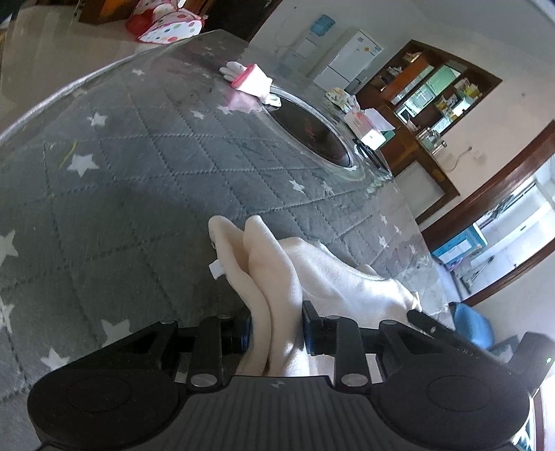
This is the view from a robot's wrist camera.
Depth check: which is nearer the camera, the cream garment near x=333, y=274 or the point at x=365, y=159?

The cream garment near x=333, y=274.

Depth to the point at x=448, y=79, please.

2.629 meters.

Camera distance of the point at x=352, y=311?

0.204 meters.

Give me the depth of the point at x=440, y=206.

2.019 meters.

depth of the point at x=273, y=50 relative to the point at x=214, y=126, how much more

3.089 meters.

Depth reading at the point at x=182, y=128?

0.243 meters.

